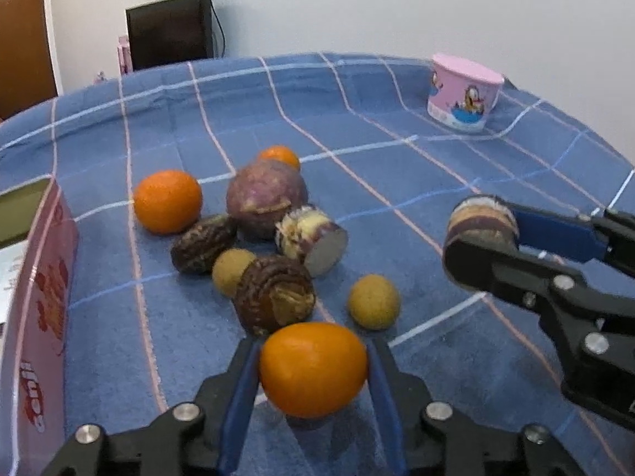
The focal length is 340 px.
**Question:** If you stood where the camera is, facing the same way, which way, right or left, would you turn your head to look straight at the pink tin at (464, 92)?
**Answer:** right

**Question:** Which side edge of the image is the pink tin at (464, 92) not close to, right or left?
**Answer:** left

